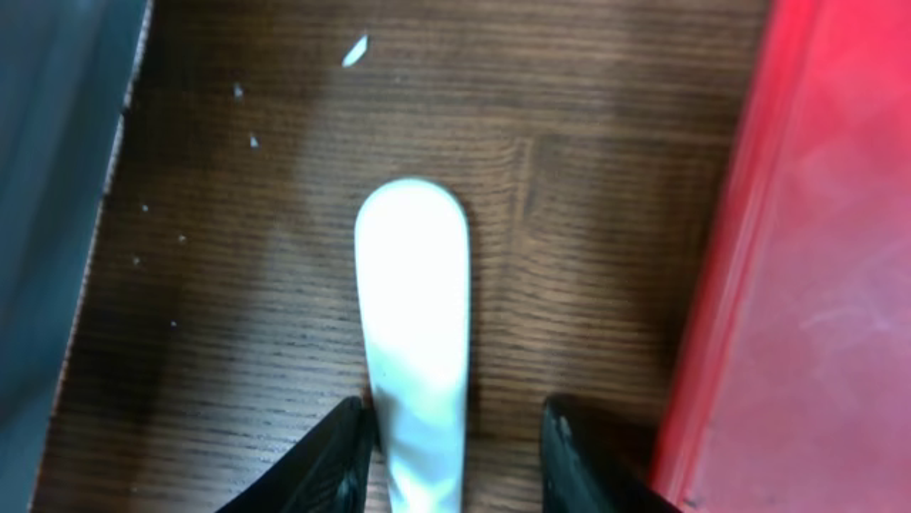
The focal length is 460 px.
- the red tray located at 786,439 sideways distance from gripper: Right 7.0 centimeters
